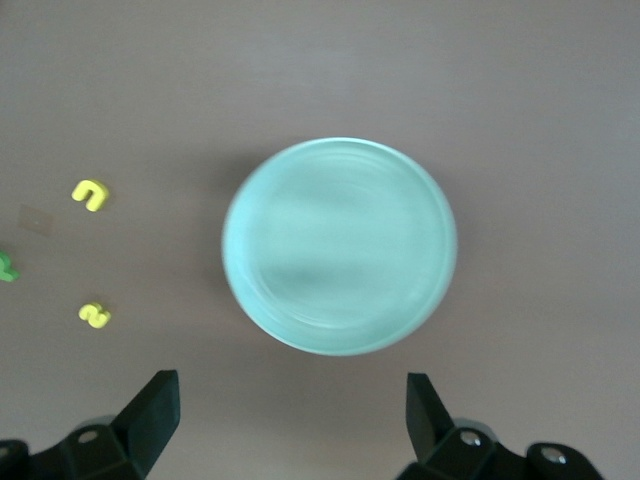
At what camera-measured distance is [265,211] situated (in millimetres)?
344

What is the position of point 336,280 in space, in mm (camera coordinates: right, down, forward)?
(13, 37, 366)

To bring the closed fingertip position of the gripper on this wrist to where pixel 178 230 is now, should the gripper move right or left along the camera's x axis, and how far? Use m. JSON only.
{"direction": "left", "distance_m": 0.122}

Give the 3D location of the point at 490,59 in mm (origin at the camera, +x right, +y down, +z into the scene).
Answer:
(137, -148, 313)

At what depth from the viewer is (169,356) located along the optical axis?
1.298 feet

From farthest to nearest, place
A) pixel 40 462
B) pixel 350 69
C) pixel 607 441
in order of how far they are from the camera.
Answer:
1. pixel 607 441
2. pixel 350 69
3. pixel 40 462

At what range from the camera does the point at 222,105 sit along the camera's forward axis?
32.4 cm

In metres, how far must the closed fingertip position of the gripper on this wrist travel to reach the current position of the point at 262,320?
0.20

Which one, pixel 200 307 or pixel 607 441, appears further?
pixel 607 441

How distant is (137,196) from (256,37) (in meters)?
0.17

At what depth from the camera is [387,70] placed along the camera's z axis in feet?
1.03

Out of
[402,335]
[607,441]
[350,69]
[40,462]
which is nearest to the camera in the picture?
[40,462]

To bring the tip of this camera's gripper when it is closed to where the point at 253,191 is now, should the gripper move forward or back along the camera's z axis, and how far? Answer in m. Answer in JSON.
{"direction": "forward", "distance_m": 0.162}

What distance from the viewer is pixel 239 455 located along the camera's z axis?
1.423 ft

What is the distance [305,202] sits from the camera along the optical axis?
34.5 centimetres

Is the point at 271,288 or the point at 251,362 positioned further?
the point at 251,362

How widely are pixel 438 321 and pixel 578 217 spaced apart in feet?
0.53

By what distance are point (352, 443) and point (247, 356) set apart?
0.16 metres

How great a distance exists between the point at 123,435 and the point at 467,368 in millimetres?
362

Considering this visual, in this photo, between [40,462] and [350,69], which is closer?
[40,462]

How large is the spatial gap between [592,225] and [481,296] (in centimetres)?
11.9

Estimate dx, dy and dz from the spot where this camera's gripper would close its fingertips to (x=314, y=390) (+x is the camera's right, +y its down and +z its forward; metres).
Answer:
(0.002, 0.097, 0.244)

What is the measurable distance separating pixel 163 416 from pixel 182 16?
299mm

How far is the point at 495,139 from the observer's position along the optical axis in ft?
1.09

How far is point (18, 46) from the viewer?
31.1 centimetres

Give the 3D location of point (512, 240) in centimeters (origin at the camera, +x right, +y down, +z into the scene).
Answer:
(17.7, -0.1, 35.9)

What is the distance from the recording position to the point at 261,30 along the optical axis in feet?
1.01
